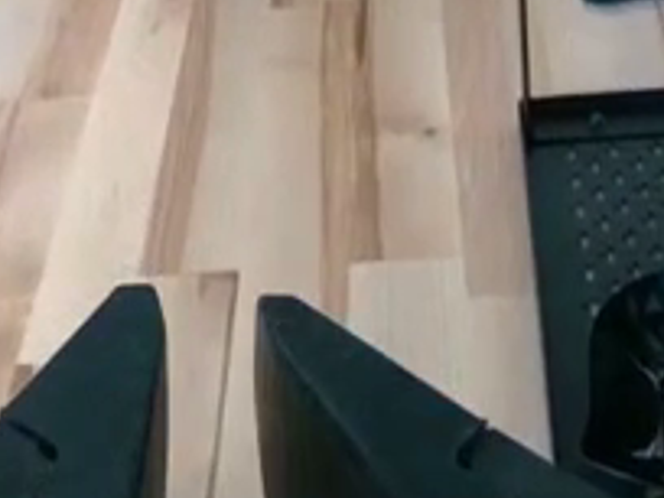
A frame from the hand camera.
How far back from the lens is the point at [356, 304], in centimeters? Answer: I'd estimate 41.5 cm.
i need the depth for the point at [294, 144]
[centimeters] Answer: The point at [294, 144] sits about 48.1 cm away.
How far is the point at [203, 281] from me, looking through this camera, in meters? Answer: 0.433 m or so.
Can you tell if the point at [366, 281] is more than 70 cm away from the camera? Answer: No
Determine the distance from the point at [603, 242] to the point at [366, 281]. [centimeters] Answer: Straight line: 8.8 cm.
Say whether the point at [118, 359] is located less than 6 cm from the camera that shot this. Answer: No
